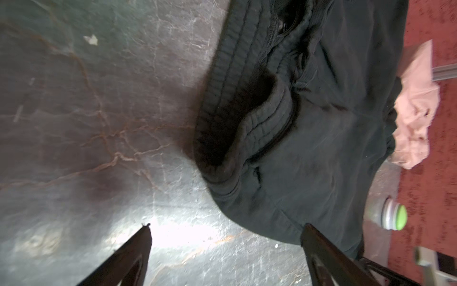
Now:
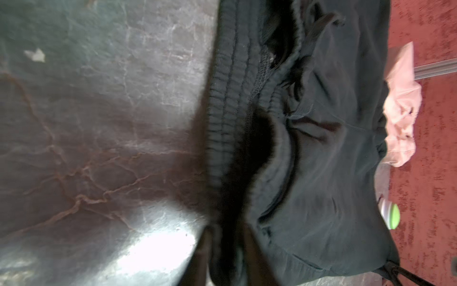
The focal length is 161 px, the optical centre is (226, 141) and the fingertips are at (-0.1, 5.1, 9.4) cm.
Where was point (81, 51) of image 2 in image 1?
[123, 38]
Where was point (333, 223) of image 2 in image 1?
[329, 197]
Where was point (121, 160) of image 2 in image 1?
[149, 129]
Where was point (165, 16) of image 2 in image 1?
[188, 10]
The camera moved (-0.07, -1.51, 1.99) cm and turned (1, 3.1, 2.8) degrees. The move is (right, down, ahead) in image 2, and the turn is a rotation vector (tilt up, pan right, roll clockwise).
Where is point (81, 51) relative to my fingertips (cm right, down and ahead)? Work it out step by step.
Match in image 1: (123, 38)
Lens distortion: small
With the camera's turn undone = (123, 38) rotated by (-1, -3.1, -2.8) degrees = (106, 44)
Parallax in x = 106 - 81 = 25 px
Pixels from centre = 106 - 226 = -120 px
Depth = (focal length · move right - pixels from centre · move ahead) / parallax = (161 · (-0.07) - (-120) · 1.99) / 25 = (-11.27 - (-238.8)) / 25 = 227.53 / 25 = 9.1 cm
Right of the camera ≈ -8.3 cm
Down from the camera ≈ -4.8 cm
Offset = (right, down, depth) - fingertips = (-8.3, -4.8, 9.1) - (-0.1, 5.1, 9.4) = (-8.2, -9.9, -0.3) cm
Would the fingertips close on that exact spot? no
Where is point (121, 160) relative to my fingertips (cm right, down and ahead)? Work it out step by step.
Match in image 1: (149, 129)
Lens distortion: small
With the camera's turn undone = (149, 129) rotated by (-1, -3.1, -2.8) degrees = (138, 136)
Parallax in y = 136 - 160 = -24 px
Pixels from centre = 136 - 141 = -5 px
Depth = (focal length · move down - pixels from centre · move ahead) / parallax = (161 · (-1.51) - (-5) · 1.99) / (-24) = (-243.11 - (-9.95)) / (-24) = -233.16 / (-24) = 9.7 cm
Right of the camera = (x - centre x) · depth / focal length = (121 - 226) · 9.7 / 161 = -6.3 cm
Down from the camera = (y - centre y) · depth / focal length = (160 - 141) · 9.7 / 161 = 1.1 cm
Offset = (right, down, depth) - fingertips = (-6.3, 1.1, 9.7) - (-0.1, 5.1, 9.4) = (-6.2, -4.0, 0.3) cm
Would the fingertips close on that exact spot? no
